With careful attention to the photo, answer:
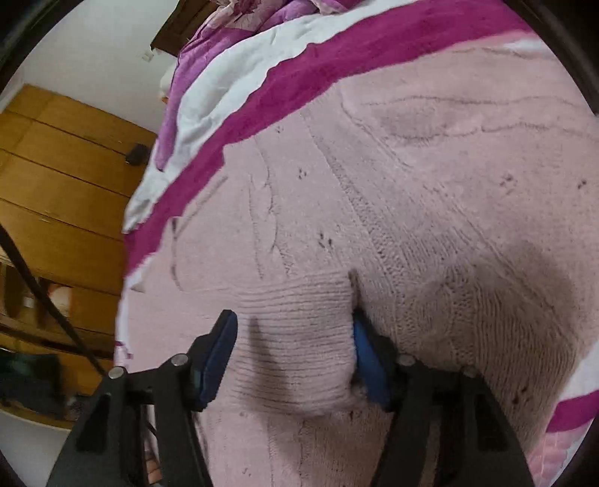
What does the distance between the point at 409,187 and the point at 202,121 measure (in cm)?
40.9

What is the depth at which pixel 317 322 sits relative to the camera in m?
0.104

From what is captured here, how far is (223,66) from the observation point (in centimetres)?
29.4

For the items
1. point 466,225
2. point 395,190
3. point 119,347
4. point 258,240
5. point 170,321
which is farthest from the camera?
point 119,347

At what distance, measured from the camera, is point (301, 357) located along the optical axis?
0.106 metres

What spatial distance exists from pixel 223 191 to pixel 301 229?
0.372ft

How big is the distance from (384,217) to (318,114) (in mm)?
89

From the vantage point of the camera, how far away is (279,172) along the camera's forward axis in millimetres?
148

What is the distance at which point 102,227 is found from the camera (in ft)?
4.560

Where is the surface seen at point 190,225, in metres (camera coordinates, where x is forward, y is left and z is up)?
(0.247, 0.113, 0.035)

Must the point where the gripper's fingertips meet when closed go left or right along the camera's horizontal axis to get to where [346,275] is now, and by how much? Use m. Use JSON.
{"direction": "right", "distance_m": 0.024}

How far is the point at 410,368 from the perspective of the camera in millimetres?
65

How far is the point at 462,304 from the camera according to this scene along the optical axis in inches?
2.52

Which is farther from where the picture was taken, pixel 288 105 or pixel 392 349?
pixel 288 105

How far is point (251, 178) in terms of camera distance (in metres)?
0.171

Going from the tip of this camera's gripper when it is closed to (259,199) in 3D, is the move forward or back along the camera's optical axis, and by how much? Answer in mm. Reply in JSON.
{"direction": "forward", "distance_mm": 29}

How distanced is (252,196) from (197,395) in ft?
0.445

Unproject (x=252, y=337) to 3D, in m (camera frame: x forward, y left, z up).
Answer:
(0.129, 0.022, -0.048)

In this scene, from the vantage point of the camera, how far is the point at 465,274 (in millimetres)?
64

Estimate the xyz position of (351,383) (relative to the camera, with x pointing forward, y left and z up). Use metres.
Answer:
(0.088, -0.028, -0.056)

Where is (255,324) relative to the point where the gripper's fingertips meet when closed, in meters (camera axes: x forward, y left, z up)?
(0.000, 0.021, -0.003)

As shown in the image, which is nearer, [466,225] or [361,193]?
[466,225]

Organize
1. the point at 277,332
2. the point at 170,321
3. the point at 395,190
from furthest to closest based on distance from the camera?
the point at 170,321, the point at 277,332, the point at 395,190

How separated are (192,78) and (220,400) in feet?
1.787

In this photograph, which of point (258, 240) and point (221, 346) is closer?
point (221, 346)

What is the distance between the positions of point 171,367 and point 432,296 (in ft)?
0.330

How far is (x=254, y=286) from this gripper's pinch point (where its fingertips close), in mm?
30
